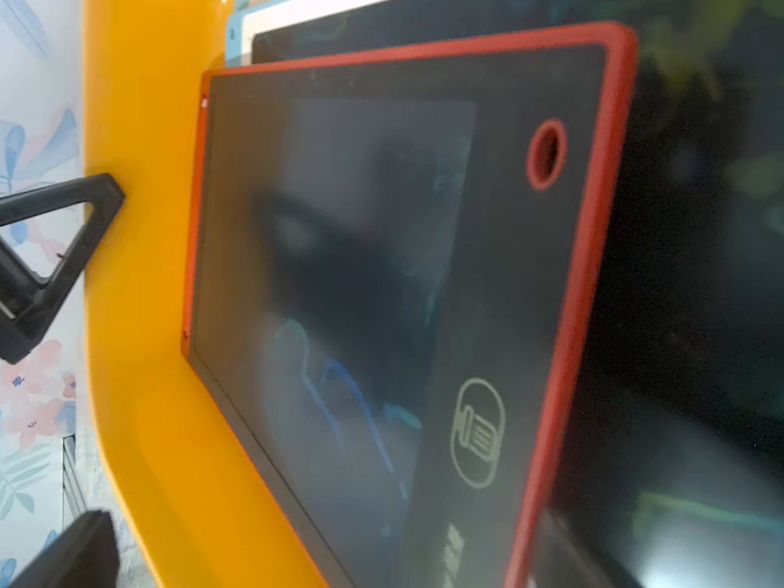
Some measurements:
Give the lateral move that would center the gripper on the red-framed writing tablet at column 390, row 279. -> 0.015 m right
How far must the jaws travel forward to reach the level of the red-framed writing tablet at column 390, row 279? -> 0.062 m
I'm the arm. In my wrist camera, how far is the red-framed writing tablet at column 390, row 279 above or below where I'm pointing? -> 0.015 m up
